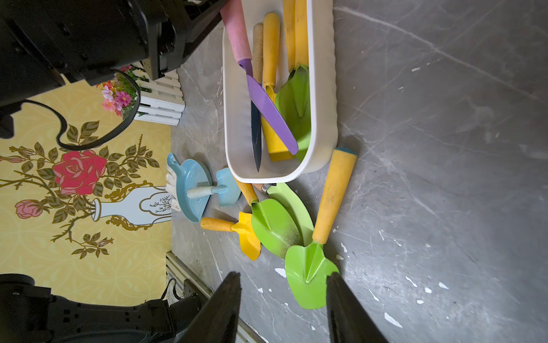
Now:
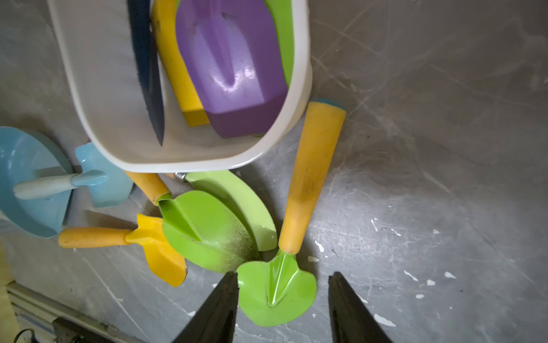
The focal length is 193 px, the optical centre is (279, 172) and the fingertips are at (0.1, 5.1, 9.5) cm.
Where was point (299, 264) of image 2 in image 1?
[325, 253]
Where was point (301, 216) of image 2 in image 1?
[325, 218]
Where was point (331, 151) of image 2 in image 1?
[346, 178]
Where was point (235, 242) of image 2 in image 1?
[289, 236]
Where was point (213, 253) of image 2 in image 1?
[276, 241]
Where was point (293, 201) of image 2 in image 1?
[321, 208]
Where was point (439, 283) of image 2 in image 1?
[434, 292]
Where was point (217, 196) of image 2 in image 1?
[282, 204]
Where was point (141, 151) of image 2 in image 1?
[247, 172]
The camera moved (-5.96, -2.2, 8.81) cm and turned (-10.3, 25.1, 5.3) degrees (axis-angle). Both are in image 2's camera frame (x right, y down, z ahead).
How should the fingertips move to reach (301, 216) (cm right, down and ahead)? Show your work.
Same point in image 1: (325, 218)
Lens distortion: small
Without the rotation = (325, 218) rotated by (10.3, -25.1, -5.3) degrees = (241, 181)
Shift in x = 241 - 301 = -60 px
Pixels from centre = 241 - 279 = -38 px
Depth = (focal length * move right - pixels from centre * move ahead) / shift = (193 * (-5.96) - (-38) * 8.81) / (-60) = (-1150.28 - (-334.78)) / (-60) = -815.5 / (-60) = 13.6 cm
Right of the camera ≈ 1.6 cm
Down from the camera ≈ 2.9 cm
From the fingertips = (right, down, depth) - fingertips = (1.6, 2.9, 13.6) - (0.1, 5.1, 9.5) = (1.5, -2.2, 4.1) cm
Is that point where the fingertips would close? no
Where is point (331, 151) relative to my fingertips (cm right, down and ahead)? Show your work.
Same point in image 1: (346, 178)
Lens distortion: small
Without the rotation = (346, 178) rotated by (10.3, -25.1, -5.3) degrees = (258, 141)
Shift in x = 258 - 331 = -73 px
Pixels from centre = 258 - 279 = -21 px
Depth = (focal length * move right - pixels from centre * move ahead) / shift = (193 * (-5.96) - (-21) * 8.81) / (-73) = (-1150.28 - (-185.01)) / (-73) = -965.27 / (-73) = 13.2 cm
Right of the camera = (x - centre x) * depth / focal length = (331 - 279) * 13.2 / 193 = 3.6 cm
Down from the camera = (y - centre y) * depth / focal length = (151 - 172) * 13.2 / 193 = -1.4 cm
From the fingertips = (right, down, depth) - fingertips = (3.6, -1.4, 13.2) - (0.1, 5.1, 9.5) = (3.5, -6.5, 3.7) cm
Is that point where the fingertips would close? no
